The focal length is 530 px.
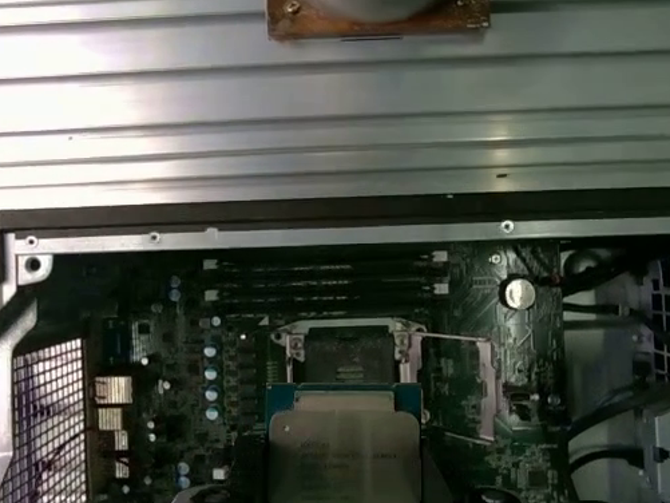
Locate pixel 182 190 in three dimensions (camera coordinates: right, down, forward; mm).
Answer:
(-110, -44, 378)

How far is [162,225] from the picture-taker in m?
0.206

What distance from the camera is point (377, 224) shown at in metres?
0.207

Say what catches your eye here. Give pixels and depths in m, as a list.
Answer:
- cpu [345,468]: 0.149 m

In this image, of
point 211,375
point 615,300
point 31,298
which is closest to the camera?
point 31,298

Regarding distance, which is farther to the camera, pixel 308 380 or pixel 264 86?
pixel 264 86

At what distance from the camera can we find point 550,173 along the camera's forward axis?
0.383 m

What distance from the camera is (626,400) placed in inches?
12.19

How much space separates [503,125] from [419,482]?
29.8 cm

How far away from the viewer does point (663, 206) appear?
20.9 centimetres

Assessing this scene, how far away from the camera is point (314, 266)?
1.160 ft

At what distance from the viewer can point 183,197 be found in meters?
0.377

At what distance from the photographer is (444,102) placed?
1.258ft

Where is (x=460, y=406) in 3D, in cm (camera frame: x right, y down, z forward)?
(8.3, 10.2, 35.5)

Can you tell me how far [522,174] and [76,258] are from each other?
0.298 meters

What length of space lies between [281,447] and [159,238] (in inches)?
3.88

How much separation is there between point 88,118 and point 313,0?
0.182m

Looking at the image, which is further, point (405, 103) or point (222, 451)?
point (405, 103)
